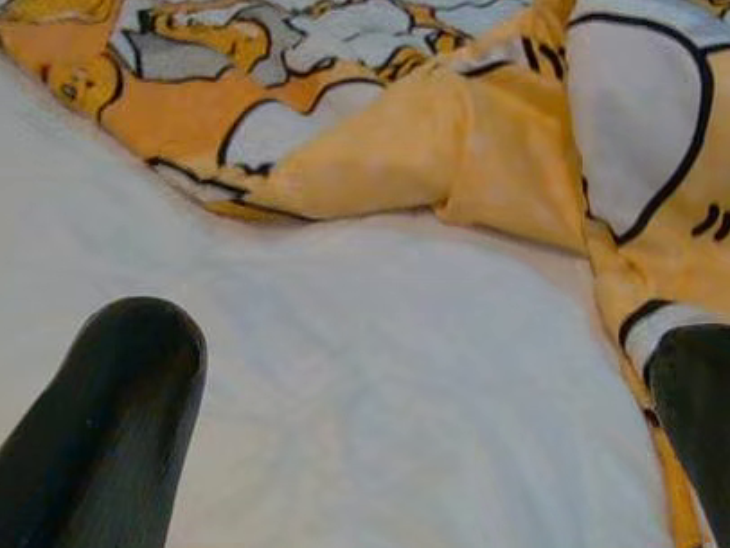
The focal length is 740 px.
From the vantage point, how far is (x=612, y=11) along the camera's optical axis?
381mm

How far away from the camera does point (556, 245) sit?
38.8 centimetres

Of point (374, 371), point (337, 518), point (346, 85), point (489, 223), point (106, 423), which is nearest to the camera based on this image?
point (106, 423)

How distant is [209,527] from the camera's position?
257 mm

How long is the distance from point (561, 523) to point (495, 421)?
0.159 feet

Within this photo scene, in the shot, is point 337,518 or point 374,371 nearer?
point 337,518

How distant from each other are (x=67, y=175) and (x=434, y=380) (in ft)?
0.918

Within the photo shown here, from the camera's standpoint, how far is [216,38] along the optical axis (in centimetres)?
63.1

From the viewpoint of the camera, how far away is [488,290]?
0.361m

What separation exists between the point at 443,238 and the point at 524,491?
0.158 meters

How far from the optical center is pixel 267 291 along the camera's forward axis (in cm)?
36.3

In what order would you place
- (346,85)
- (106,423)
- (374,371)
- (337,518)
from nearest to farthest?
1. (106,423)
2. (337,518)
3. (374,371)
4. (346,85)

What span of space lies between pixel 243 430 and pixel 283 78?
33.5 centimetres

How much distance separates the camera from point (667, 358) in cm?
10.1

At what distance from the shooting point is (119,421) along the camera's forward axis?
0.074 metres

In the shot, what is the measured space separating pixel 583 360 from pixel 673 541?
0.085 meters

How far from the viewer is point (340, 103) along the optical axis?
0.497m

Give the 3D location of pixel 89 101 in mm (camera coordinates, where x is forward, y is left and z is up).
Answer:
(525, 198, 124)

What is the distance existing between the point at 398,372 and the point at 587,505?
9.4 centimetres

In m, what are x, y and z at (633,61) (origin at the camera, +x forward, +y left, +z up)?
(0.371, -0.136, 0.108)

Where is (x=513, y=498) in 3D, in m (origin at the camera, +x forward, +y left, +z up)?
(0.272, -0.055, -0.084)

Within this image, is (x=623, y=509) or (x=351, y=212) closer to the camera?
(x=623, y=509)
